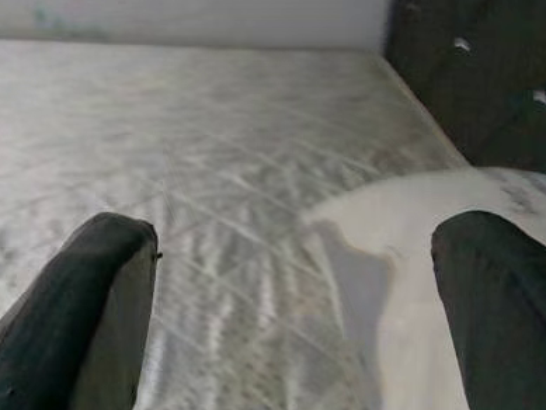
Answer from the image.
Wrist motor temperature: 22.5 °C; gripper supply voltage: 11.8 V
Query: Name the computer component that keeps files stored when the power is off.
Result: The storage drive, such as an SSD.
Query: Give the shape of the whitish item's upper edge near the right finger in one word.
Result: Curved
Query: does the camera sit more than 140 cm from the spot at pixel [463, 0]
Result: No.
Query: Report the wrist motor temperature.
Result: 22.5 °C
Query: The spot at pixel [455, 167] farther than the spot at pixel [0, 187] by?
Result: Estimated 14.1 cm.
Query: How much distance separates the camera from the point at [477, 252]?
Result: It's roughly 9.0 cm from the lens.
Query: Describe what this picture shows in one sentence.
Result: Two dark gripper fingers reach over a pale, quilted-looking surface with a smooth whitish item at the right, a plain light wall behind and a dark area in the upper right corner.
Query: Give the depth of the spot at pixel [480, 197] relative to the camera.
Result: It's 58.8 cm away.
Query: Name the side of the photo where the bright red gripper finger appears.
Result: Neither; both fingers are dark, not red.
